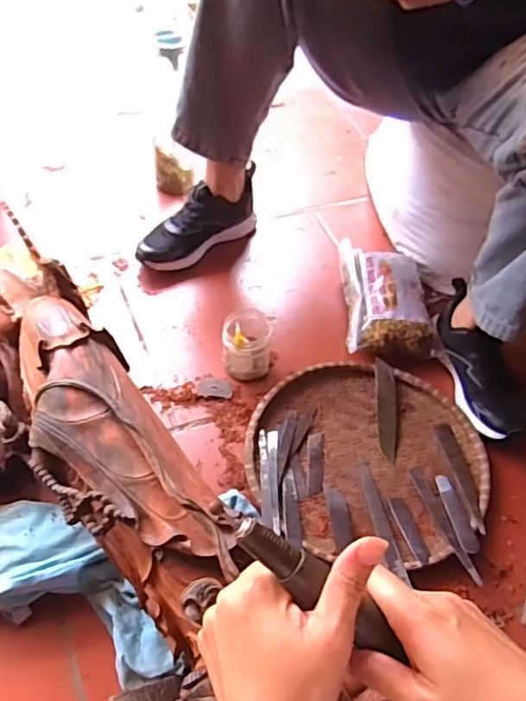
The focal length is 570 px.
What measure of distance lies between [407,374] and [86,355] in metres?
0.51

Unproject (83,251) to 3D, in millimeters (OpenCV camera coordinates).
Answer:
(-325, -157, 1086)

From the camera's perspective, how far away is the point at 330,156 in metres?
1.33

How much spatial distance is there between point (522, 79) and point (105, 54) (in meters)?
1.20

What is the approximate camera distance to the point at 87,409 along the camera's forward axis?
0.57 meters

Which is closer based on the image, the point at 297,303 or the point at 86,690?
the point at 86,690

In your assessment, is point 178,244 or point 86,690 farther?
point 178,244

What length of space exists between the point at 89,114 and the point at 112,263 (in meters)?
0.48

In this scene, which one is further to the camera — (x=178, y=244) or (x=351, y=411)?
(x=178, y=244)

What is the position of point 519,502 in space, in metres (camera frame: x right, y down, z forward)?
(0.358, 0.221, 0.800)

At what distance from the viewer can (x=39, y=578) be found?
23.63 inches

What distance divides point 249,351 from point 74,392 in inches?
13.80

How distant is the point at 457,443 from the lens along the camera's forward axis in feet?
2.82

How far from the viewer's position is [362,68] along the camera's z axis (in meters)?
0.94

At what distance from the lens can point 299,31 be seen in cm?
89.1

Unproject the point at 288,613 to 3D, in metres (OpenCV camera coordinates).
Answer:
(0.014, 0.139, 0.280)

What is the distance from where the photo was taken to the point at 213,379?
0.91 metres

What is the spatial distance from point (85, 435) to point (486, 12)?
0.53m

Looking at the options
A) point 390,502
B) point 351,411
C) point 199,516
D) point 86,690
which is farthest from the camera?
point 351,411

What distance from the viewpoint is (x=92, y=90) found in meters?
1.48

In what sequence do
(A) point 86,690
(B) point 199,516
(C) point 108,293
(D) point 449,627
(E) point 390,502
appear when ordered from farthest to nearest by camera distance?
(C) point 108,293 → (E) point 390,502 → (A) point 86,690 → (B) point 199,516 → (D) point 449,627

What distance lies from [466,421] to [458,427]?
15mm

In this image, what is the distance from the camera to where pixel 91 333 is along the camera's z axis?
628mm
